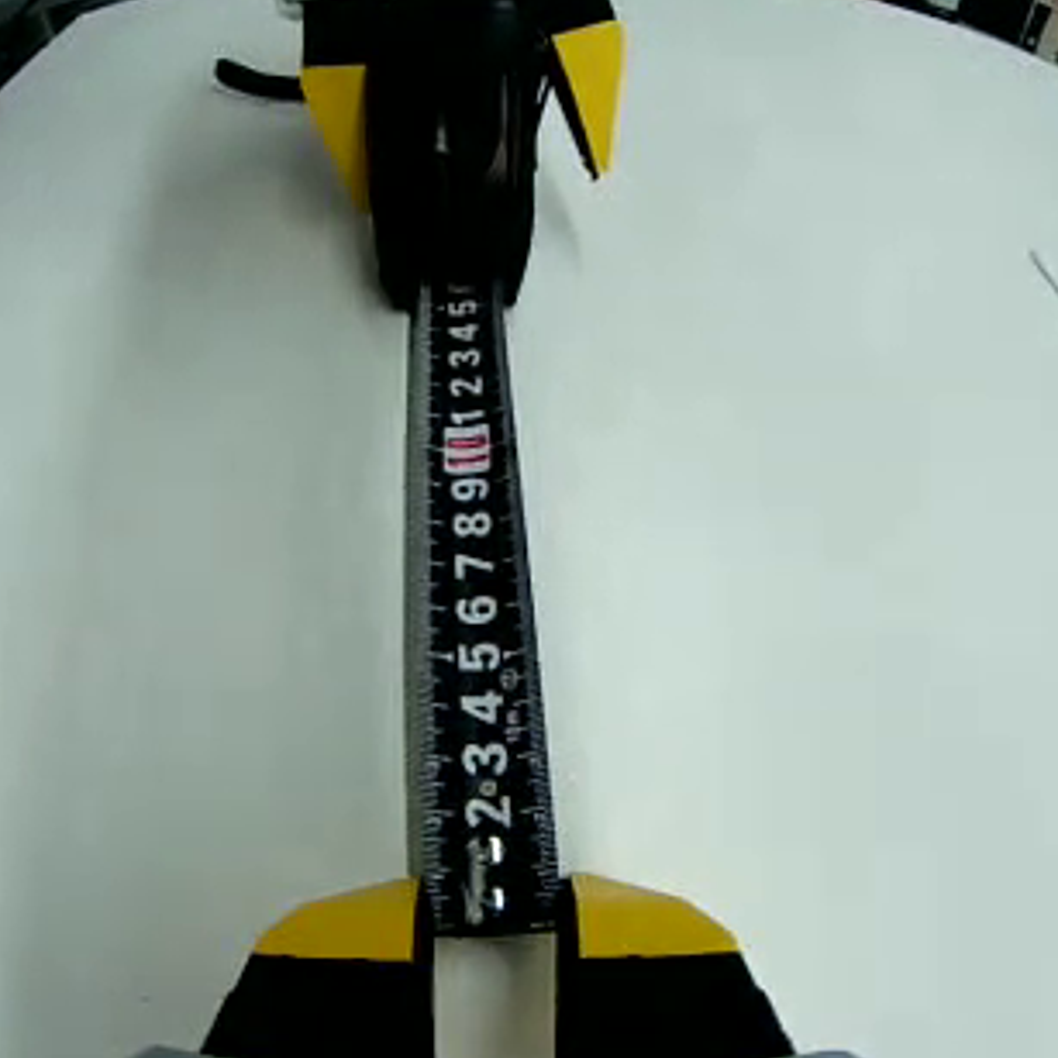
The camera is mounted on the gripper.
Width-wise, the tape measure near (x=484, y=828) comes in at 2 cm.
